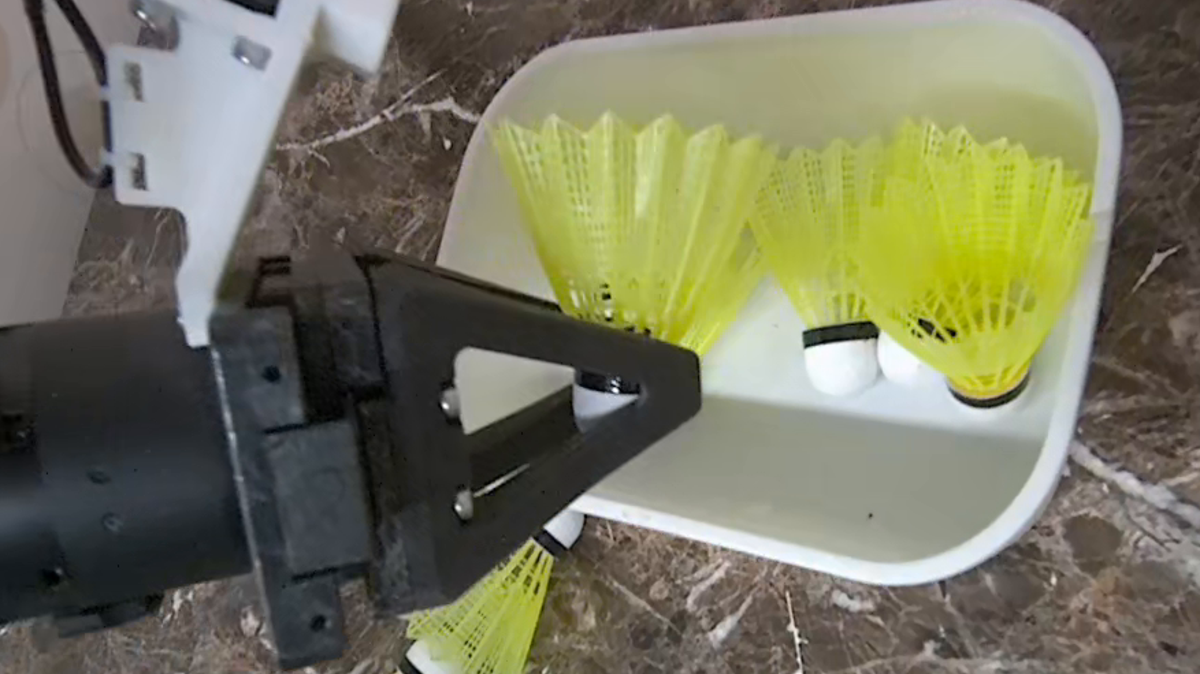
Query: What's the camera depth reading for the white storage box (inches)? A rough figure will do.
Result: 13
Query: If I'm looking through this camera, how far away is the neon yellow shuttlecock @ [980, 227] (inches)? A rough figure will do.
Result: 11
